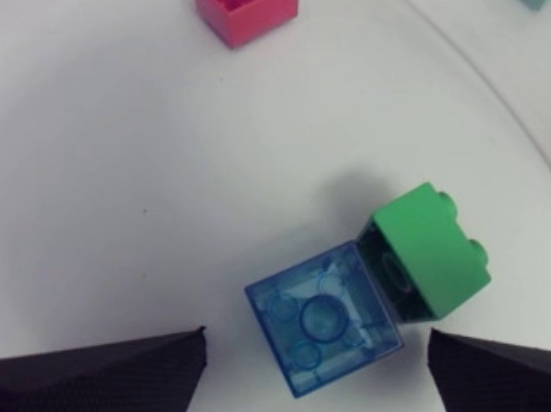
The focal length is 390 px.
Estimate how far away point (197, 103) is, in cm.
13.4
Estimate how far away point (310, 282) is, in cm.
10.1
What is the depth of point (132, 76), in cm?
13.6
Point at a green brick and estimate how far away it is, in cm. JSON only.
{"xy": [426, 262], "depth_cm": 9.4}
